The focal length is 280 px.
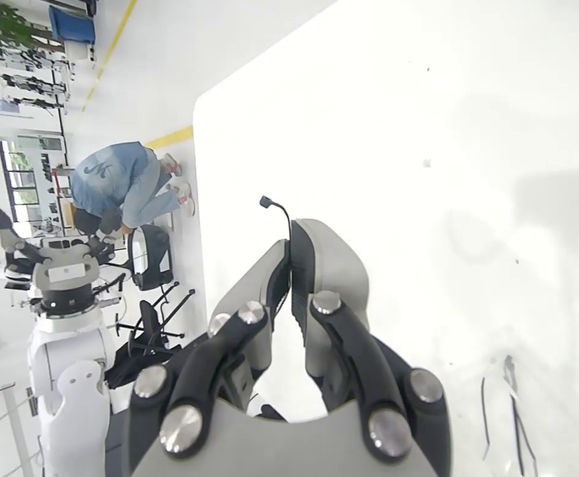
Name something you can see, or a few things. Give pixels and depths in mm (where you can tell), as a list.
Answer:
- pouch [502,473]: 228 mm
- table [424,88]: 238 mm
- black zip tie [265,201]

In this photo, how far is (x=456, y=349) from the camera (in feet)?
0.80

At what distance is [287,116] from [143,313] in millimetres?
2740

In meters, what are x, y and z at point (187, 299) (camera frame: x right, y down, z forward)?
(-1.015, 0.606, 2.704)

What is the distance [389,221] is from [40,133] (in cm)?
677.7

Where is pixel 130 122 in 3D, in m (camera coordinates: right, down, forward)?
(-2.003, -1.466, 3.407)

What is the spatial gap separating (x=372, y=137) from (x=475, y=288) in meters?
0.17

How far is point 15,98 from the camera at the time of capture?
4.57 metres

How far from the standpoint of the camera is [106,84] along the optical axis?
3940 mm

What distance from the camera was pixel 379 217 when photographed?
0.29 metres

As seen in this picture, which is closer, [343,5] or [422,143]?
[422,143]

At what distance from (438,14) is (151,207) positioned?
96.15 inches

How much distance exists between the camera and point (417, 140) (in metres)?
0.25

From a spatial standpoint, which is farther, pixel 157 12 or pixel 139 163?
pixel 157 12

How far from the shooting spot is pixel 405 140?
256mm

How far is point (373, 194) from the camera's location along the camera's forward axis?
11.39 inches

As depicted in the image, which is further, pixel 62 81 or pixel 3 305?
pixel 62 81

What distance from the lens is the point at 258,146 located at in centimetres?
42.7
